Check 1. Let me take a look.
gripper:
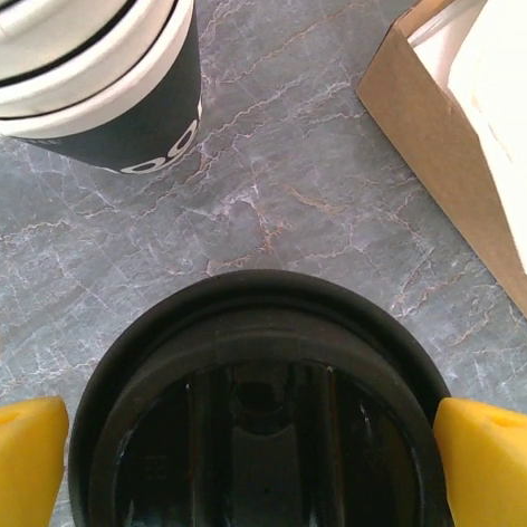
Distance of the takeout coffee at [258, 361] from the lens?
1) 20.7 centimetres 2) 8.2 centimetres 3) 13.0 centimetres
2)
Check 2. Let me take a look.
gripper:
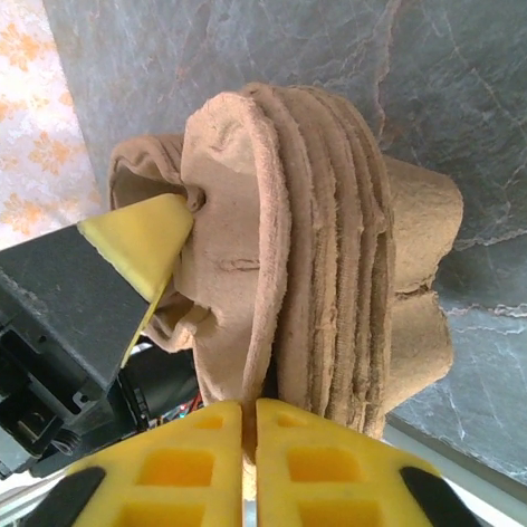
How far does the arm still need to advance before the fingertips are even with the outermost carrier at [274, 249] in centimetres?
1.0 centimetres
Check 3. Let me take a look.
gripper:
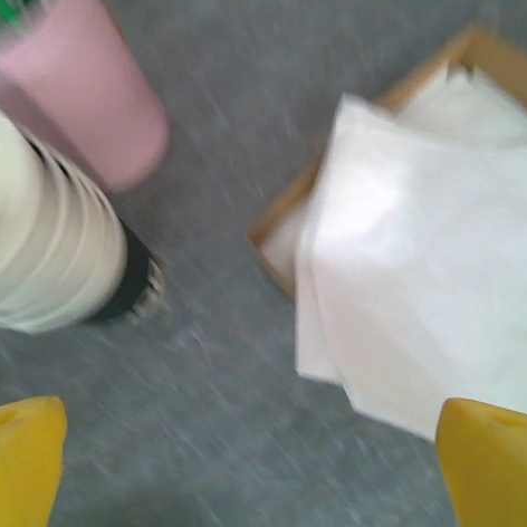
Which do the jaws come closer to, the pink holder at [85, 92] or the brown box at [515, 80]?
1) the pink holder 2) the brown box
1)
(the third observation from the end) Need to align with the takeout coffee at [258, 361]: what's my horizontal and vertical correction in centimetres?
0.1 centimetres right and 1.9 centimetres up
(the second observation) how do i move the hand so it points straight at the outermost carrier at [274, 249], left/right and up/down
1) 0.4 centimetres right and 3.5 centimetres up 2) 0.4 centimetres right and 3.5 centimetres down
1)
